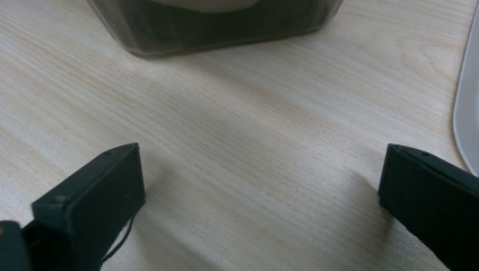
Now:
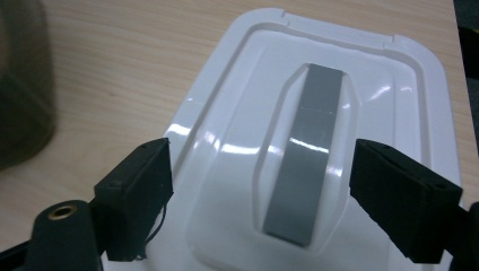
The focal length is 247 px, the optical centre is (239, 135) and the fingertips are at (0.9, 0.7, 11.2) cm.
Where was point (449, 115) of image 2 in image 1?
out of view
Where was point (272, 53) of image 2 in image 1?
out of view
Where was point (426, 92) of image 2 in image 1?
out of view
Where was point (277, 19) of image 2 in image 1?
out of view
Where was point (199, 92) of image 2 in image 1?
out of view
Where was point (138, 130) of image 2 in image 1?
[426, 24]
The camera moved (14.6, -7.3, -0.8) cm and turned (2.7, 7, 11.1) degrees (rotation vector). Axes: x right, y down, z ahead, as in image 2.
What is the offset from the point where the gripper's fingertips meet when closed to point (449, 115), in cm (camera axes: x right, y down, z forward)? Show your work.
Match in image 1: out of view, so can't triangulate
Estimated depth ~ 16.5 cm
Right of the camera ~ 14.2 cm
Down from the camera ~ -1.3 cm
Offset = (right, down, depth) - fingertips = (14.2, -1.3, 16.5) - (0.9, 0.7, 11.2) = (13.3, -2.0, 5.3) cm
Between the fingers? no
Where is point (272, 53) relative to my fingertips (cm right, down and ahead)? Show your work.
Match in image 1: out of view, so can't triangulate
Estimated depth ~ 20.4 cm
Right of the camera = (x - centre x) * depth / focal length = (272 - 239) * 20.4 / 247 = 2.7 cm
Down from the camera = (y - centre y) * depth / focal length = (53 - 135) * 20.4 / 247 = -6.8 cm
Offset = (right, down, depth) - fingertips = (2.7, -6.8, 20.4) - (0.9, 0.7, 11.2) = (1.8, -7.5, 9.2) cm
Between the fingers? no
